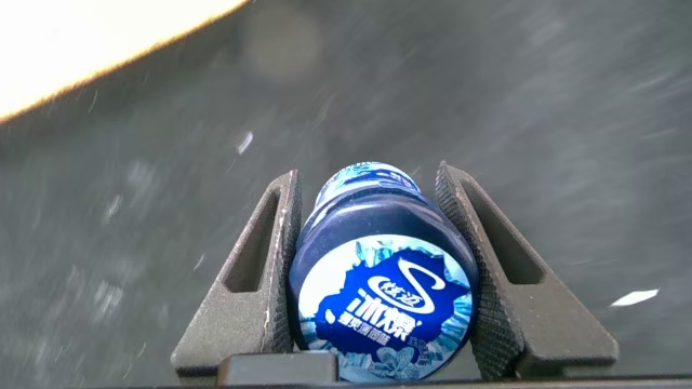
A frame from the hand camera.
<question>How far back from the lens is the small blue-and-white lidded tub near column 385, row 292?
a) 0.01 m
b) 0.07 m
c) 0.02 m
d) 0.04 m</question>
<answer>b) 0.07 m</answer>
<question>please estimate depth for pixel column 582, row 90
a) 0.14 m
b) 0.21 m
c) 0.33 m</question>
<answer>b) 0.21 m</answer>
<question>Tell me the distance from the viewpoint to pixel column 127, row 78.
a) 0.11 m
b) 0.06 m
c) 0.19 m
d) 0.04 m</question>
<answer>c) 0.19 m</answer>
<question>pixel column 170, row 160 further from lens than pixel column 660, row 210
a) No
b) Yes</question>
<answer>a) No</answer>
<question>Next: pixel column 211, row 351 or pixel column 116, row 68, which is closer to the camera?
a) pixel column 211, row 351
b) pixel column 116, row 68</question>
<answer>a) pixel column 211, row 351</answer>
